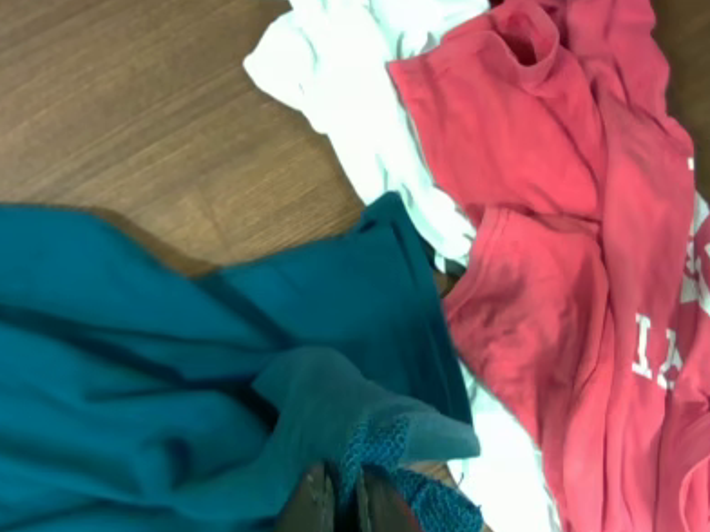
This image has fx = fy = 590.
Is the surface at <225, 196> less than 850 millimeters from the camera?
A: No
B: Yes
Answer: B
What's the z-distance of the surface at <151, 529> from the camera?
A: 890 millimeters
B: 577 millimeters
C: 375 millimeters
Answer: C
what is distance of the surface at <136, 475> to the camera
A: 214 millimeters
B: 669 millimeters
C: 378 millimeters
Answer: C
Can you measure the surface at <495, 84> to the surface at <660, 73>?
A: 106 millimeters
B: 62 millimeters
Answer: A
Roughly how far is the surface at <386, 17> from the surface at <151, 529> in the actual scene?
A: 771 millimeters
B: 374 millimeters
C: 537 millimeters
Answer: B
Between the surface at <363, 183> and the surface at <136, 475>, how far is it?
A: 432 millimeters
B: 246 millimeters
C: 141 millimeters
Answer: B
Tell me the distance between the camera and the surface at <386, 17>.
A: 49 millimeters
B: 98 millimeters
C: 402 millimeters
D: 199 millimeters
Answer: C
